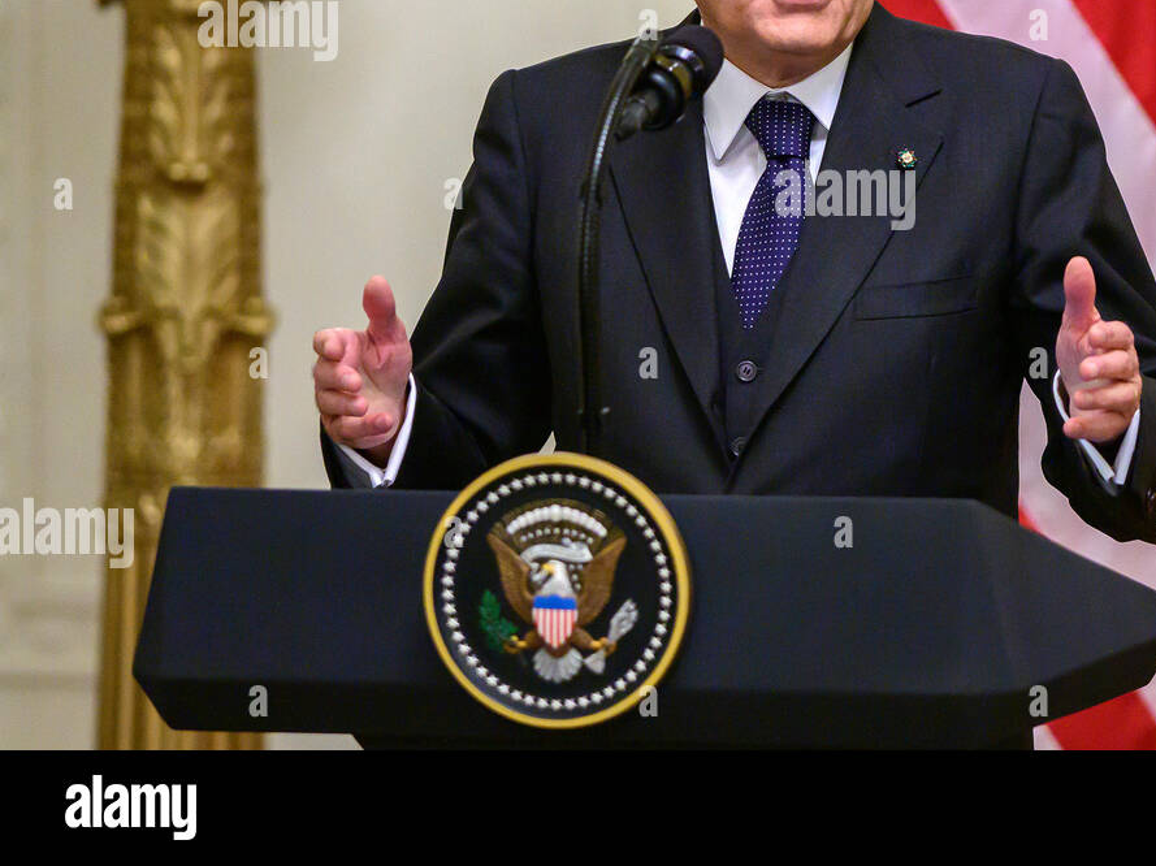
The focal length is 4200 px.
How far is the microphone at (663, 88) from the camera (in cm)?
332.8
